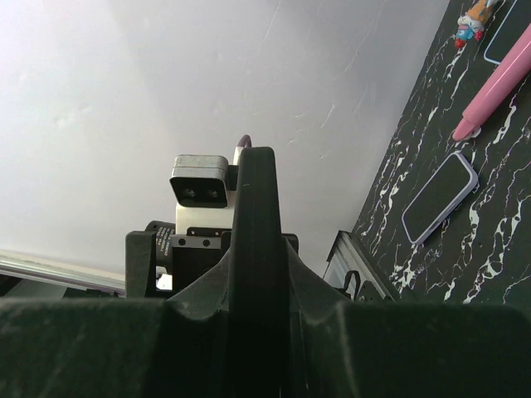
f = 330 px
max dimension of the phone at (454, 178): 155 mm
